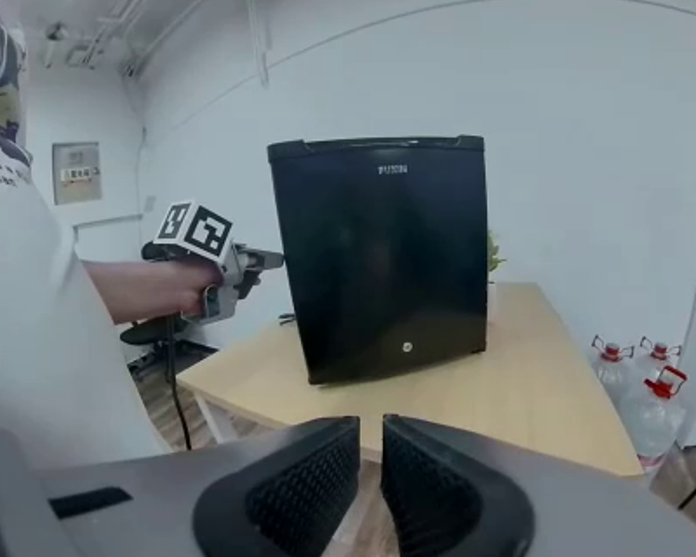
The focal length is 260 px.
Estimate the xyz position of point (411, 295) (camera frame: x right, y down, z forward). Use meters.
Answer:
(0.124, 0.032, 0.506)

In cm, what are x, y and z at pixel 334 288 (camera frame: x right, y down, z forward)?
(-2.5, 1.8, 49.4)

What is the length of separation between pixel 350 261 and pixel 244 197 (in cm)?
143.5

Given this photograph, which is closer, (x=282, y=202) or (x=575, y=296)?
(x=282, y=202)

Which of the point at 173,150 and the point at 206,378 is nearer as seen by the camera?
the point at 206,378

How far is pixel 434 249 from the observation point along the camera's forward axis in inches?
19.33

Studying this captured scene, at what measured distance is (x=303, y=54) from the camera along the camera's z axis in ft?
4.174

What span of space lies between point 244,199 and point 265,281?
55.3 centimetres

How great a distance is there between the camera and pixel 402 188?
1.517ft

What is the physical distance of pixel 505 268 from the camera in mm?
1053

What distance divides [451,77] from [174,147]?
2099 mm

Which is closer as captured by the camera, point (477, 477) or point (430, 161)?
point (477, 477)

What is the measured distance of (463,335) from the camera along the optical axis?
0.539m

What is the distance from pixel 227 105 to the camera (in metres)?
1.572

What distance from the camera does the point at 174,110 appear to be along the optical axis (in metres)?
1.812

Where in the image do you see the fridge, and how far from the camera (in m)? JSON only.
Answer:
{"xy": [380, 260], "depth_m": 0.488}

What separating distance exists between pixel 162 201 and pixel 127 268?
234.8cm

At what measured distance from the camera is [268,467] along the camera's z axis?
6.6 centimetres
